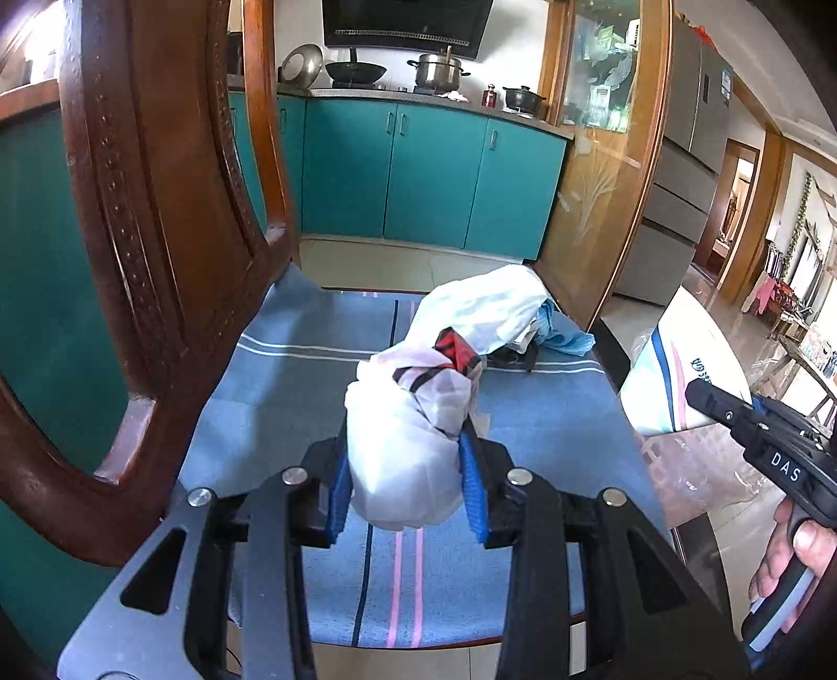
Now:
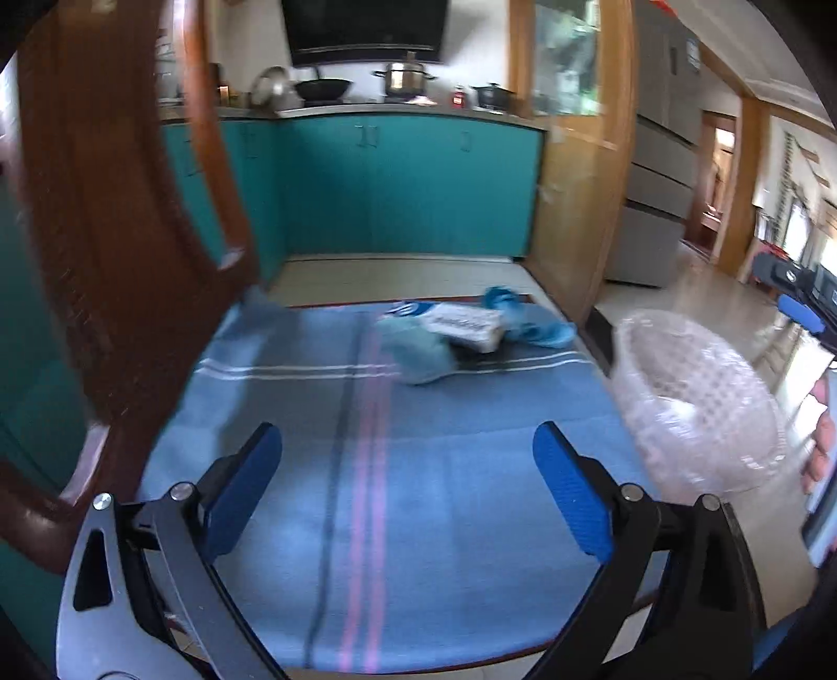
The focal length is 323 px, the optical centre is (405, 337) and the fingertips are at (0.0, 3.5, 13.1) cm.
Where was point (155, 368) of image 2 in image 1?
[208, 338]
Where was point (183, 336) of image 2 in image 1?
[232, 309]
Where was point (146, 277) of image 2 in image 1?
[205, 242]
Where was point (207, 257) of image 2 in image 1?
[257, 230]
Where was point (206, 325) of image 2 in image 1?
[252, 300]
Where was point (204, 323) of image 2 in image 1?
[251, 297]
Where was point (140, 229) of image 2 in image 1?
[200, 195]
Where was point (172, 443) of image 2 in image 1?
[207, 417]
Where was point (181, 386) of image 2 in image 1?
[226, 360]
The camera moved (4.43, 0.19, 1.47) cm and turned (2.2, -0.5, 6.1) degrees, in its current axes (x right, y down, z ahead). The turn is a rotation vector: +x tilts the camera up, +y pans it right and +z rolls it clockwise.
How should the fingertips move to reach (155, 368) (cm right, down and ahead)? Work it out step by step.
In image 1: (208, 338)
Lens distortion: too large to triangulate
Depth ≈ 18.7 cm
Right of the camera ≈ -18.7 cm
Down from the camera ≈ 2.4 cm
Offset = (right, down, depth) - fingertips = (-18.7, 2.4, 18.7) - (0.0, 3.5, 13.1) = (-18.7, -1.1, 5.6) cm
Is that point where the fingertips would close? no
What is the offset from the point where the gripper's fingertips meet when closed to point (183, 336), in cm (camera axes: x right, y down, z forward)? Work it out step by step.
In image 1: (232, 309)
Lens distortion: too large to triangulate
Depth ≈ 22.9 cm
Right of the camera ≈ -19.0 cm
Down from the camera ≈ 0.0 cm
Offset = (right, down, depth) - fingertips = (-19.0, 0.0, 22.9) - (0.0, 3.5, 13.1) = (-19.0, -3.5, 9.8) cm
Is that point where the fingertips would close? no
